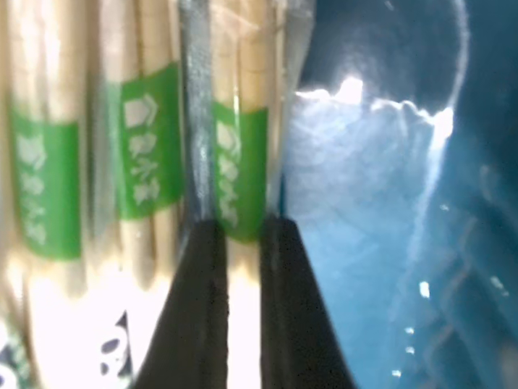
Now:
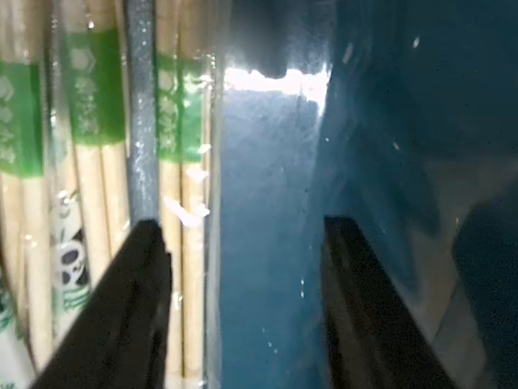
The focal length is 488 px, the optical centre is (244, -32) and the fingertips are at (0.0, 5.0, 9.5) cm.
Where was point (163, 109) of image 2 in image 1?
[222, 172]
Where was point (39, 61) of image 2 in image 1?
[79, 118]
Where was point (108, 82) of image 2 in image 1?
[167, 134]
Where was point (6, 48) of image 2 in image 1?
[38, 102]
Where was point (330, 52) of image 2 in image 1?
[454, 96]
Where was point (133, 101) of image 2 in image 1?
[189, 155]
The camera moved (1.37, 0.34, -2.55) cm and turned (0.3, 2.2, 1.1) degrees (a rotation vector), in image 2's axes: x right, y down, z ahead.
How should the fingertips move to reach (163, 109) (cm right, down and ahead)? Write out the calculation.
In image 1: (222, 172)
Lens distortion: small
Without the rotation = (222, 172) rotated by (-0.3, -2.2, -1.1) degrees = (207, 176)
Parallax in y = 176 − 109 = 67 px
Pixels from centre = 176 − (-32) = 208 px
Depth = (focal length × move down − pixels from centre × move ahead) ÷ parallax = (488 × 0.34 − 208 × (-2.55)) ÷ 67 = (165.92 − (-530.4)) ÷ 67 = 696.32 ÷ 67 = 10.4 cm
Right of the camera ≈ -1.7 cm
Down from the camera ≈ 2.8 cm
From the fingertips = (right, down, depth) − fingertips = (-1.7, 2.8, 10.4) − (0.0, 5.0, 9.5) = (-1.7, -2.2, 0.9) cm
Would the fingertips close on that exact spot? no
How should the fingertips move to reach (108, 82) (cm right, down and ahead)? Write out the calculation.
In image 1: (167, 134)
Lens distortion: small
Without the rotation = (167, 134) rotated by (-0.3, -2.2, -1.1) degrees = (151, 140)
Parallax in y = 140 − 82 = 58 px
Pixels from centre = 140 − (-32) = 172 px
Depth = (focal length × move down − pixels from centre × move ahead) ÷ parallax = (488 × 0.34 − 172 × (-2.55)) ÷ 58 = (165.92 − (-438.6)) ÷ 58 = 604.52 ÷ 58 = 10.4 cm
Right of the camera = (x − centre x) × depth ÷ focal length = (108 − 244) × 10.4 ÷ 488 = -2.9 cm
Down from the camera = (y − centre y) × depth ÷ focal length = (82 − (-32)) × 10.4 ÷ 488 = 2.4 cm
From the fingertips = (right, down, depth) − fingertips = (-2.9, 2.4, 10.4) − (0.0, 5.0, 9.5) = (-2.9, -2.6, 0.9) cm
Would the fingertips close on that exact spot? no
